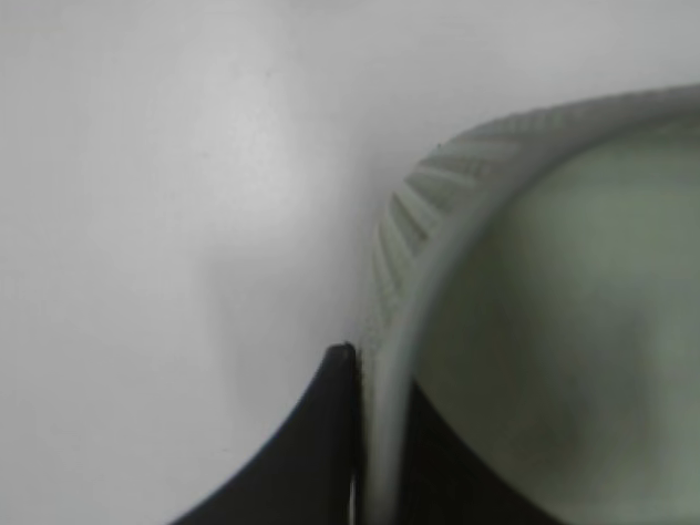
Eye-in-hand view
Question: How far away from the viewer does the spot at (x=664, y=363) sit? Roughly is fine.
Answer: 18 centimeters from the camera.

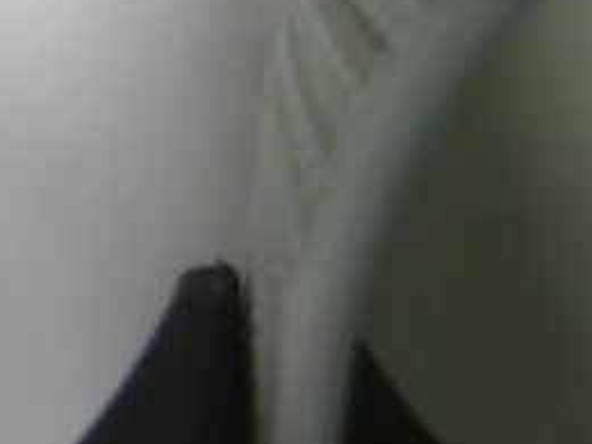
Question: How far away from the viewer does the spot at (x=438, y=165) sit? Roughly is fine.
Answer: 18 centimeters from the camera.

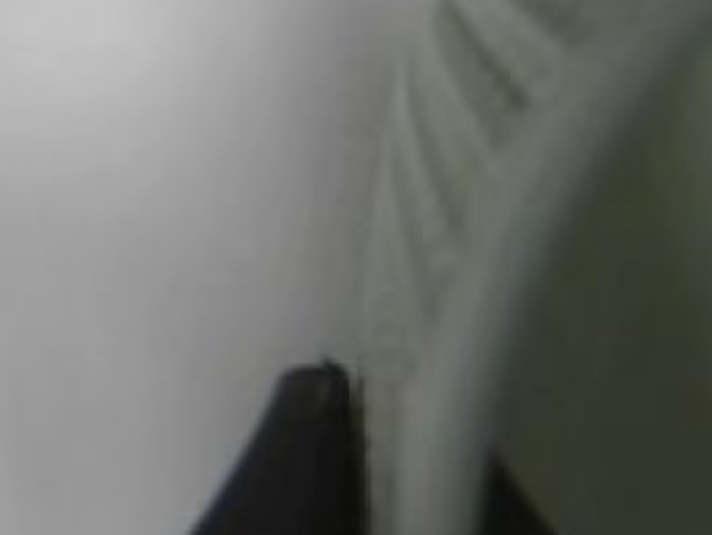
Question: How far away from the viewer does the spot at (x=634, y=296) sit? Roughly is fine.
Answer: 18 centimeters from the camera.

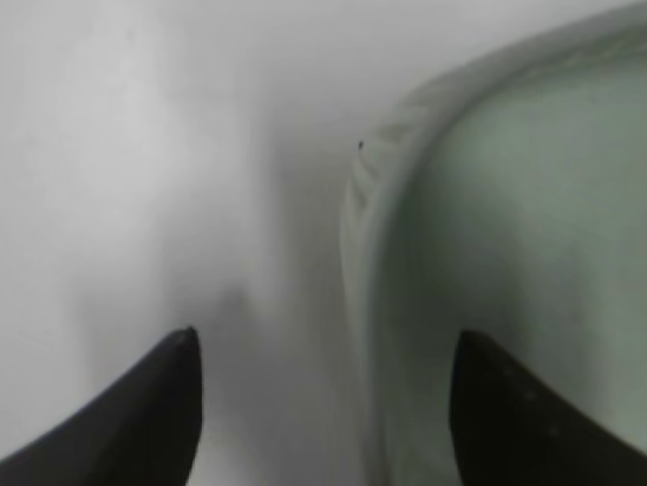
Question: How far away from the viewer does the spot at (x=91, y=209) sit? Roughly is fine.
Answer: 16 centimeters from the camera.

